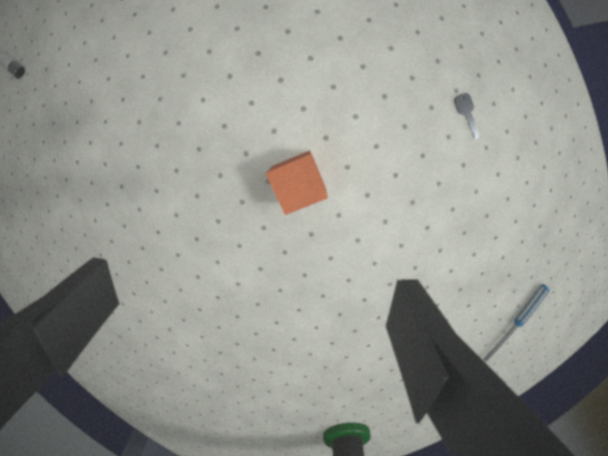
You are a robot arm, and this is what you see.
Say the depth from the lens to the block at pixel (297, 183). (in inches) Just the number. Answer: 9.5
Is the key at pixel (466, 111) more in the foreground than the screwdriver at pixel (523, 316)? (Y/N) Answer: Y
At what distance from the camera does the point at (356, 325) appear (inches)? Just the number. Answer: 13.6
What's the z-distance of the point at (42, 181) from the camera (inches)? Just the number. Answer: 11.2
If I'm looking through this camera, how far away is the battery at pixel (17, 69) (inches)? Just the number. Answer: 8.1
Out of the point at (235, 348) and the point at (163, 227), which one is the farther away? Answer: point at (235, 348)
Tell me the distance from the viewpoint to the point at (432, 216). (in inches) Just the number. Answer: 11.4
